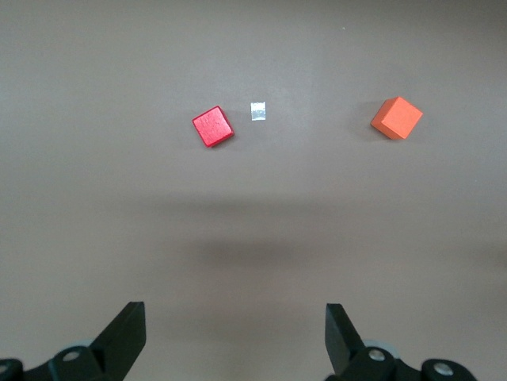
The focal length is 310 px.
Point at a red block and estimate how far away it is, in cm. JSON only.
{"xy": [213, 127], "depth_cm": 48.4}
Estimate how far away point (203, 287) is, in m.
0.578
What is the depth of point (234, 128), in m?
0.532
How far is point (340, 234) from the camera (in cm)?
56.5
